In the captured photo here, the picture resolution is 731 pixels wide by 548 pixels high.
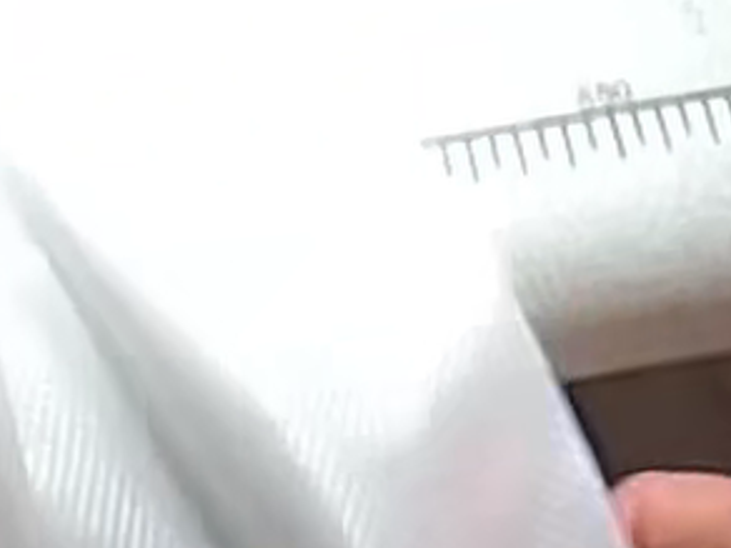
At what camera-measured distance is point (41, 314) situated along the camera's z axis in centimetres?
35.4

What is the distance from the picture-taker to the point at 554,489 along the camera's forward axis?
1.135 ft

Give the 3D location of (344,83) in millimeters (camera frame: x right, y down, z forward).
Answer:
(-4, -40, 381)

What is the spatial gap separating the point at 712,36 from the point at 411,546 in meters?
0.127

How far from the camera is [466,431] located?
0.341m

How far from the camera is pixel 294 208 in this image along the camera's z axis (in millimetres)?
363

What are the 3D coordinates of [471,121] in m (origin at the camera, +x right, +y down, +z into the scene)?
(0.022, -0.031, 0.372)

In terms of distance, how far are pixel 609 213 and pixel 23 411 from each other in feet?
0.396

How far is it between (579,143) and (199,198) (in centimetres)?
7.8

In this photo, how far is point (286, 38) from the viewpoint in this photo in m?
0.388

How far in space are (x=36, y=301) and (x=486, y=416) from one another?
90 mm

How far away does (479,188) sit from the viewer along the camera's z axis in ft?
1.196

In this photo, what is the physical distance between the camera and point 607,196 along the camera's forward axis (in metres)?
0.362

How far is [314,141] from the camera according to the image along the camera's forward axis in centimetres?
37.0

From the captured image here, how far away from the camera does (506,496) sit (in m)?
0.341

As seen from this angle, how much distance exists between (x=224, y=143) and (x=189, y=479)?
0.067 m

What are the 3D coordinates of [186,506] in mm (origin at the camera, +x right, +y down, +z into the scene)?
(-35, 45, 358)
